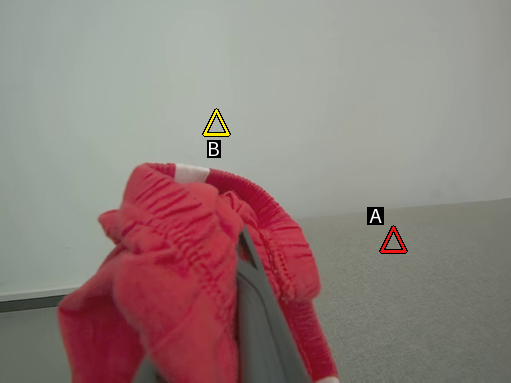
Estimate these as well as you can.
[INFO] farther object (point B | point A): point B
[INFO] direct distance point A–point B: 479 mm
